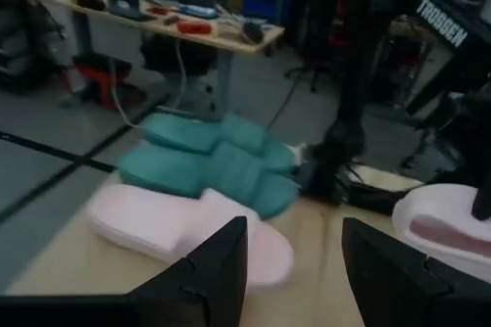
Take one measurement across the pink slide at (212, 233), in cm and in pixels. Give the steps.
Real size: about 25.0 cm
Opposite edges: (96, 195), (293, 260)
Size in pixels = sqrt((293 - 96)^2 + (260 - 195)^2) = 207 px
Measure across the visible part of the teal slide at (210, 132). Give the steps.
Real size: about 25.5 cm
Opposite edges: (147, 118), (291, 151)
Size in pixels = sqrt((291 - 147)^2 + (151 - 118)^2) = 148 px
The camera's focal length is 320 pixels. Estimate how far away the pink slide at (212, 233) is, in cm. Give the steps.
Depth = focal length * real size / size in pixels = 320 * 25.0 / 207 = 38.6 cm
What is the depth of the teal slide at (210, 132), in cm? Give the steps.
Depth = focal length * real size / size in pixels = 320 * 25.5 / 148 = 55.1 cm
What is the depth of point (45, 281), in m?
0.329
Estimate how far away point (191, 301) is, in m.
0.056
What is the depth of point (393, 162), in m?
2.454
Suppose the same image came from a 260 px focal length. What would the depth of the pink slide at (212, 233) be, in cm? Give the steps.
Depth = focal length * real size / size in pixels = 260 * 25.0 / 207 = 31.4 cm
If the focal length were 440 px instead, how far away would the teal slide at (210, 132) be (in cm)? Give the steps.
Depth = focal length * real size / size in pixels = 440 * 25.5 / 148 = 75.8 cm
